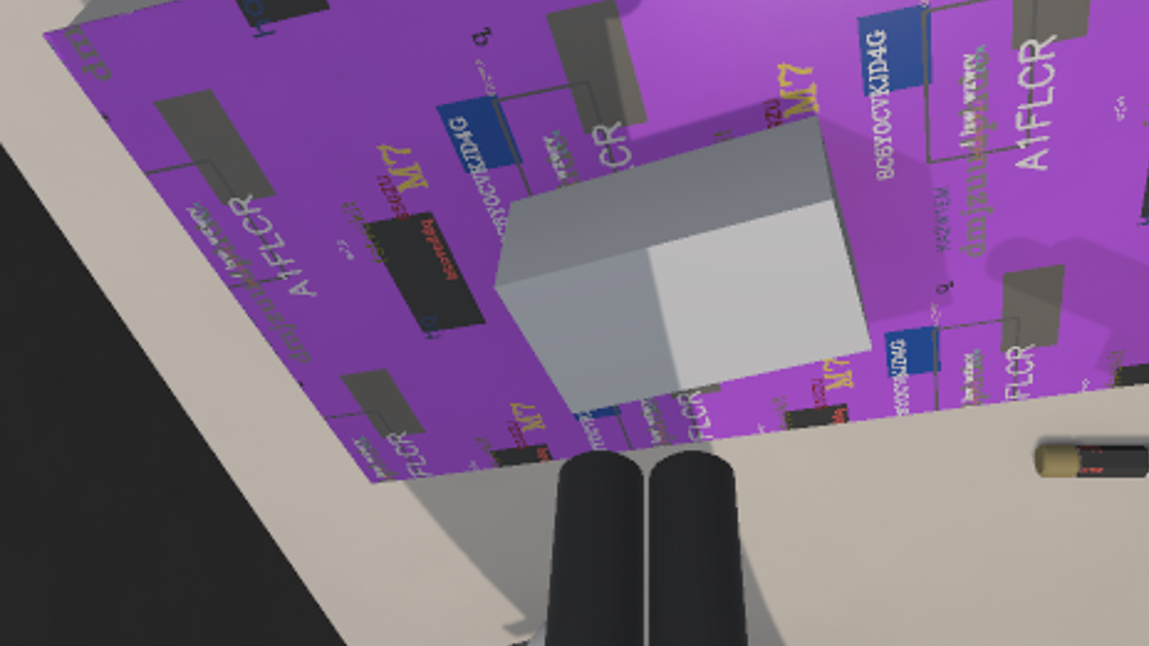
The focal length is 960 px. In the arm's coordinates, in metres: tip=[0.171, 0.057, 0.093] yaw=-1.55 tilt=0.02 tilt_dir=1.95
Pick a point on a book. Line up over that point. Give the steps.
Book: pixel (659, 38)
Going straight down, the gripper lands at: (657, 90)
Error right in the image: about 0.001 m
Error up in the image: about 0.012 m
Image right, in the arm's axes = (cos(yaw), sin(yaw)) = (cos(-1.55), sin(-1.55)) = (0.021, -1.000)
Image up, in the arm's axes = (-sin(yaw), cos(yaw)) = (1.000, 0.021)
Move = error right * image right + error up * image up = 0.001 * (0.021, -1.000) + 0.012 * (1.000, 0.021) = (0.012, -0.001) m
New position = tip + move = (0.171, 0.057) + (0.012, -0.001) = (0.183, 0.056) m
Distance to move = sqrt(0.012^2 + (-0.001)^2) = 0.012 m
Lined up before moving (within 0.02 m)? 0.012 < 0.02, so yes
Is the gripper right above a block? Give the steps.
Block: pixel (687, 271)
Going straight down, the gripper lands at: (657, 90)
Error right in the image: about 0.007 m
Error up in the image: about -0.024 m
Image right, in the arm's axes = (cos(yaw), sin(yaw)) = (cos(-1.55), sin(-1.55)) = (0.021, -1.000)
Image up, in the arm's axes = (-sin(yaw), cos(yaw)) = (1.000, 0.021)
Move = error right * image right + error up * image up = 0.007 * (0.021, -1.000) + (-0.024) * (1.000, 0.021) = (-0.024, -0.008) m
New position = tip + move = (0.171, 0.057) + (-0.024, -0.008) = (0.147, 0.049) m
Distance to move = sqrt((-0.024)^2 + (-0.008)^2) = 0.025 m
Lined up (within 0.02 m)? 0.025 >= 0.02, so no
